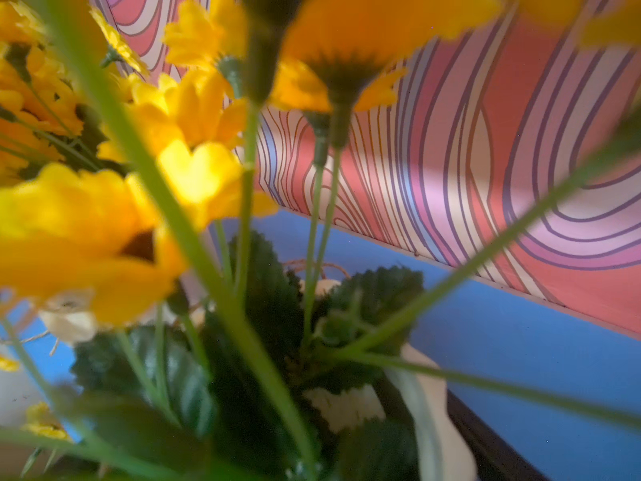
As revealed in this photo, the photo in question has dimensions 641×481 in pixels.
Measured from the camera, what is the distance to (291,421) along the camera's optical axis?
64mm

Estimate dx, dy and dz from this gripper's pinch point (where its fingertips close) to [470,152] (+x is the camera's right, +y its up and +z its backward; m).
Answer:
(0.184, 0.147, -0.243)

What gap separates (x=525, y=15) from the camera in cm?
25.9

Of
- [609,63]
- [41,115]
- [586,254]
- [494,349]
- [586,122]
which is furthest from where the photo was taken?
[586,254]

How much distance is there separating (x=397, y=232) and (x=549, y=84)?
22.9cm

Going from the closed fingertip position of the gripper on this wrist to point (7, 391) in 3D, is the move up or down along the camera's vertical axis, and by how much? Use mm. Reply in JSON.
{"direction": "down", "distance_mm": 108}

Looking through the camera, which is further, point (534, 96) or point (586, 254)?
point (586, 254)

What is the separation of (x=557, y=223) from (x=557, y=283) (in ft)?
0.26

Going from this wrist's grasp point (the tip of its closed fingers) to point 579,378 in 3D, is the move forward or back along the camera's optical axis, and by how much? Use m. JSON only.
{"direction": "forward", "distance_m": 0.063}

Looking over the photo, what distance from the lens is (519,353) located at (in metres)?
0.17

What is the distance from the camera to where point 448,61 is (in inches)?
11.74

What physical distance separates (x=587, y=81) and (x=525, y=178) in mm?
91

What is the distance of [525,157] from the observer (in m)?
0.32

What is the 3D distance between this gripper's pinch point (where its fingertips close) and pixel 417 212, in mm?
359

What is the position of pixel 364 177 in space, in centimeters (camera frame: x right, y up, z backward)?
(6.5, 8.9, -41.8)

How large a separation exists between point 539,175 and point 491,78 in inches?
4.47

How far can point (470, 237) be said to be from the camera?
0.40 metres

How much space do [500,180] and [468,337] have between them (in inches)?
9.46

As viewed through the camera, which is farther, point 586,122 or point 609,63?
point 586,122

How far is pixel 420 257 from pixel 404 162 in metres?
0.15

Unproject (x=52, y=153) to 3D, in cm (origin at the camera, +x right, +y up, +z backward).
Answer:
(-13.9, 4.2, -12.6)

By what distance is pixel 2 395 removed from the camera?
265 mm

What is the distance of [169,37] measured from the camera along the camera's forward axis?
8.1cm

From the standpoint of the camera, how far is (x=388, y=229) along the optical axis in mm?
449

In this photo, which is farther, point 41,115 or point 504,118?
point 504,118

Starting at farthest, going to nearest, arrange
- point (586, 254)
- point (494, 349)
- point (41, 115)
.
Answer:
point (586, 254)
point (494, 349)
point (41, 115)

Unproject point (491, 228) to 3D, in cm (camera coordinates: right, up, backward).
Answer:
(22.0, 1.4, -37.5)
